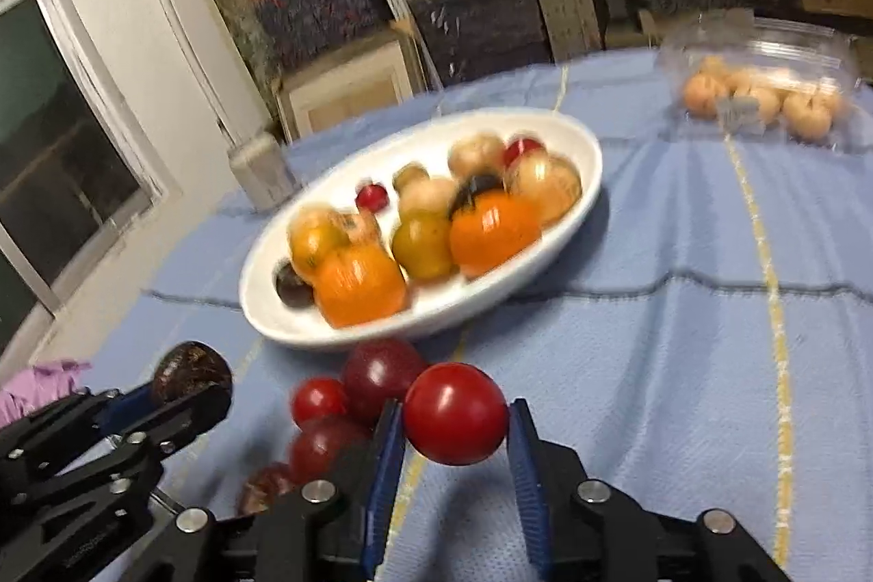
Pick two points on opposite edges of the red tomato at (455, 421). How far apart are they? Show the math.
True size ≈ 3.1 cm
Edge pixels: (455, 362), (455, 466)
Size in pixels = 466 − 362 = 104 px
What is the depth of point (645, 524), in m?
0.063
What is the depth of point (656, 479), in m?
0.128
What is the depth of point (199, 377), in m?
0.158
